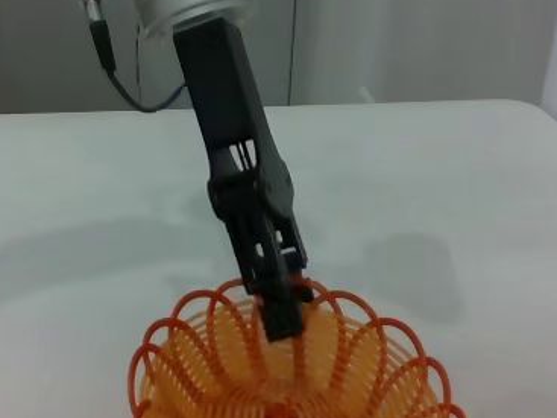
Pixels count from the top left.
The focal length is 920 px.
Question: Estimate how far from the lens pixel [398, 154] is.
Answer: Approx. 0.759 metres.

Question: what depth is pixel [275, 8] at
Answer: Approx. 1.707 metres.

Question: What's the range from the camera to pixel [387, 17]?
Answer: Approx. 1.268 metres.

Question: What's the distance from my viewpoint to pixel [387, 69]?
Answer: Approx. 1.284 metres.

Question: Along the viewing direction, how far away is pixel [43, 228]?
Answer: Approx. 0.599 metres.

Question: Work out how far pixel [352, 288] is from the camera's viewpoint.
Answer: Approx. 0.571 metres.

